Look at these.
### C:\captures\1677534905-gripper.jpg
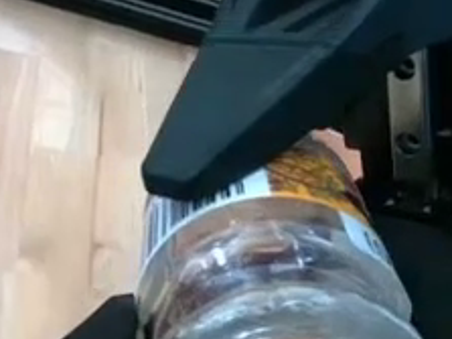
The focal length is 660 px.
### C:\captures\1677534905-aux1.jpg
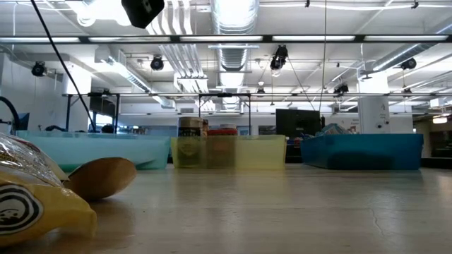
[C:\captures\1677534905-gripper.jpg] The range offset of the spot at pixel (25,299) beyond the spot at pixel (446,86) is 21.2 centimetres.
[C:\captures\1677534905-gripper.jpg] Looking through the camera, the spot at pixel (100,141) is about 49.5 centimetres away.
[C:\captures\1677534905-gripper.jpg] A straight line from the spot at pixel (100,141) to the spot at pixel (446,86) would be 36.7 centimetres long.
